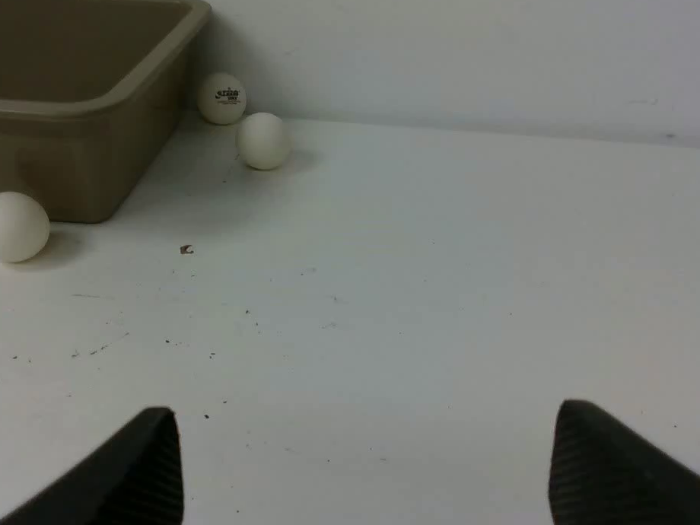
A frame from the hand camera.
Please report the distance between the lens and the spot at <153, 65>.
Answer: 41.9 centimeters
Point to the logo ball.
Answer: <221, 97>
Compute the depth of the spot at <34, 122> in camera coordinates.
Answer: 37.9 centimeters
